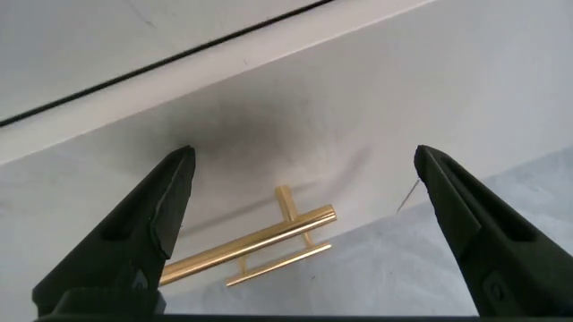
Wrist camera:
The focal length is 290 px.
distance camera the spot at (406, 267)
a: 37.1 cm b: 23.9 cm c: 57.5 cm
c
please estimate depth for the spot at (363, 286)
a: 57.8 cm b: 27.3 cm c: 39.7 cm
a
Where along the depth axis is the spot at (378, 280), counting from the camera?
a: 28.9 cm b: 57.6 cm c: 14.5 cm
b
